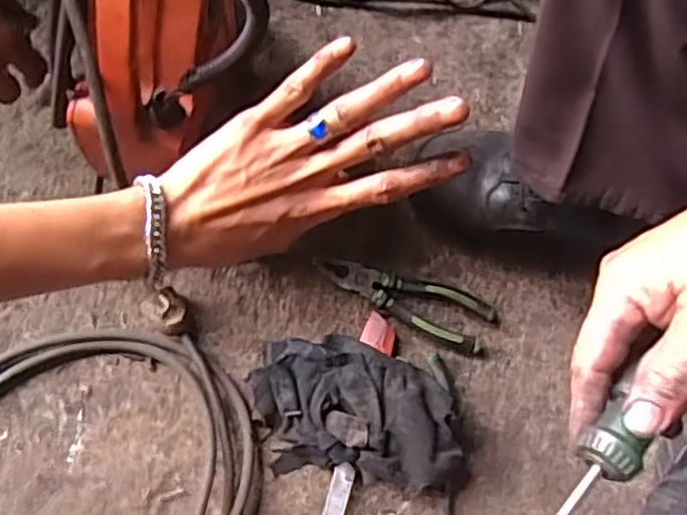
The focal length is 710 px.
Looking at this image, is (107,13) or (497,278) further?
(497,278)

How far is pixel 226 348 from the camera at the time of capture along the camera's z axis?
0.67 m

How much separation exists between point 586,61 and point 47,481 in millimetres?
560

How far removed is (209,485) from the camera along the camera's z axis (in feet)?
2.11

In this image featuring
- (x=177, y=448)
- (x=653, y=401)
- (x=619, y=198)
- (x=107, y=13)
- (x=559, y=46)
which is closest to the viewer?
(x=653, y=401)

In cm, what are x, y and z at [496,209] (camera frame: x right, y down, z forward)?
(13.7, -4.3, 65.0)

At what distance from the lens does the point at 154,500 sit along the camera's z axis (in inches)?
25.00

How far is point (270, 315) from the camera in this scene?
0.68 metres

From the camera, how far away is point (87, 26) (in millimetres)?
446

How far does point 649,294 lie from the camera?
33.6 centimetres

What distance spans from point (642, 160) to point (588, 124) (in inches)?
1.92

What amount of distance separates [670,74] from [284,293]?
37.4 cm

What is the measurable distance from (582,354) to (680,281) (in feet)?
0.19

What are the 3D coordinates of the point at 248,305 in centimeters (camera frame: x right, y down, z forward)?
(-9.2, 4.6, 67.9)

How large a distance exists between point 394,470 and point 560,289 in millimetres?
239

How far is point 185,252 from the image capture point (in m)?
0.40

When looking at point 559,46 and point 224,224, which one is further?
point 559,46

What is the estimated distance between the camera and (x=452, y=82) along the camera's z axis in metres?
0.74

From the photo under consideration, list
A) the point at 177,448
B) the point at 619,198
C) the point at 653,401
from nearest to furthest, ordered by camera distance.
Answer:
the point at 653,401 → the point at 619,198 → the point at 177,448

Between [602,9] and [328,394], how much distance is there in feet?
1.23

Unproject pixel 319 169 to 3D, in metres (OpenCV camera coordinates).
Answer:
(-0.013, -0.048, 0.390)

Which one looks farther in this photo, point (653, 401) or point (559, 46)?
point (559, 46)

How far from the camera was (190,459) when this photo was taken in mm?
647
